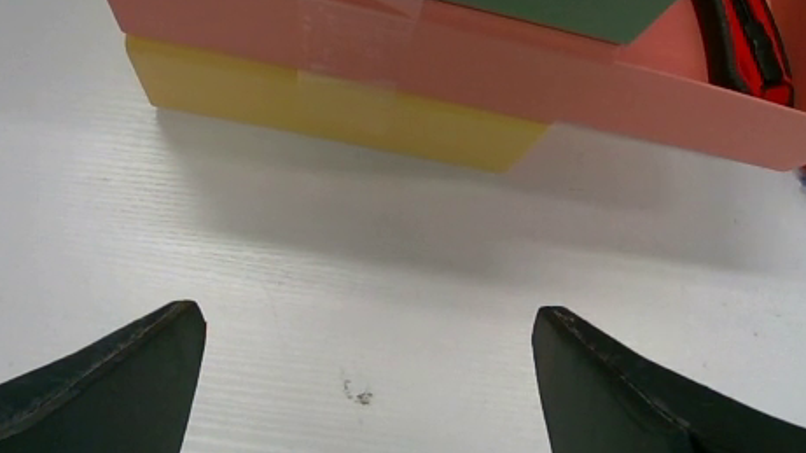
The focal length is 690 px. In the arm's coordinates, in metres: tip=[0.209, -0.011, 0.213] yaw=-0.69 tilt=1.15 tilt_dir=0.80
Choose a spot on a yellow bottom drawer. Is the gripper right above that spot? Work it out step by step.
Yellow bottom drawer: pixel (200, 81)
Going straight down, the gripper lands at: (311, 375)
Gap right in the image: about -0.060 m
Gap up in the image: about 0.133 m
Image right, in the arm's axes = (cos(yaw), sin(yaw)) = (cos(-0.69), sin(-0.69)) = (0.771, -0.637)
Image up, in the arm's axes = (-sin(yaw), cos(yaw)) = (0.637, 0.771)
Move = gap right * image right + gap up * image up = -0.060 * (0.771, -0.637) + 0.133 * (0.637, 0.771) = (0.038, 0.141) m
Target = tip + move = (0.209, -0.011) + (0.038, 0.141) = (0.247, 0.130) m
Length of the move = sqrt(0.038^2 + 0.141^2) = 0.146 m
Lined up (within 0.02 m)? 0.146 >= 0.02, so no
